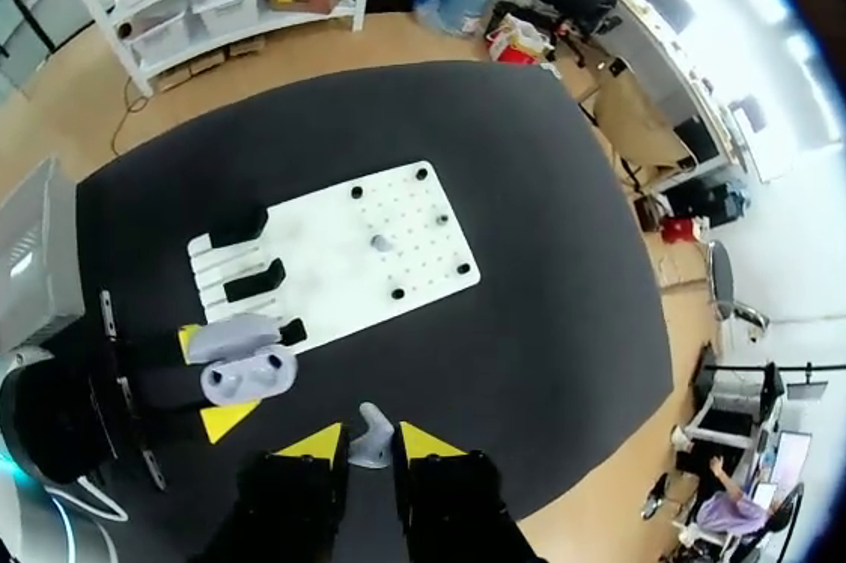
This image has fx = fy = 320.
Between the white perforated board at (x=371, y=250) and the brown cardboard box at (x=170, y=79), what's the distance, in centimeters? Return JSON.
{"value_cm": 165.3}

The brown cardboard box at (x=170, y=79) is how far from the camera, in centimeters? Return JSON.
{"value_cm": 99.6}

